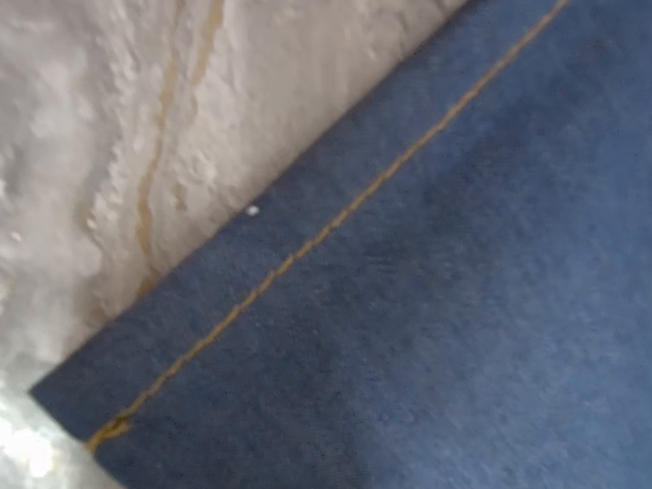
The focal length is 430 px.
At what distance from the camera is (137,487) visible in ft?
0.254

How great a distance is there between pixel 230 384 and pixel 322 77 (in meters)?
0.057

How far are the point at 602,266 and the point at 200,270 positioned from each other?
86 mm

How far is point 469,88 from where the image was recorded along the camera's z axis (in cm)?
9.0

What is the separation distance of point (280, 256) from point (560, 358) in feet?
0.218

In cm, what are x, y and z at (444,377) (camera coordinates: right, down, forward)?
(2.5, 2.7, 9.2)

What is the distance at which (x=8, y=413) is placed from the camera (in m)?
0.073

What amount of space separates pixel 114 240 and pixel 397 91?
2.31 inches

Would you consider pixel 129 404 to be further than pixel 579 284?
No

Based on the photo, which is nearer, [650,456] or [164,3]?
[164,3]

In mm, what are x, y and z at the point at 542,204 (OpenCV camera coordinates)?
(44, -7, 95)

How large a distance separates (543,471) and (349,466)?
0.157 ft

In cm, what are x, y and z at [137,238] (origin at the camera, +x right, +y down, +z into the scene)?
(-3.5, -0.1, 7.8)

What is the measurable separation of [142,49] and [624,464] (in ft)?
0.438

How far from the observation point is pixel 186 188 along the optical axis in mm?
80

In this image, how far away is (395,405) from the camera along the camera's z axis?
0.089 m

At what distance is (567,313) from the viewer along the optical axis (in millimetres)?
98

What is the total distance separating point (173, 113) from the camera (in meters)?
0.078

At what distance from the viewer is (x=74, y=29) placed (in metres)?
0.072

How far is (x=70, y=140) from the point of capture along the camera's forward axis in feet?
0.241

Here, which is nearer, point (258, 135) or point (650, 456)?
point (258, 135)
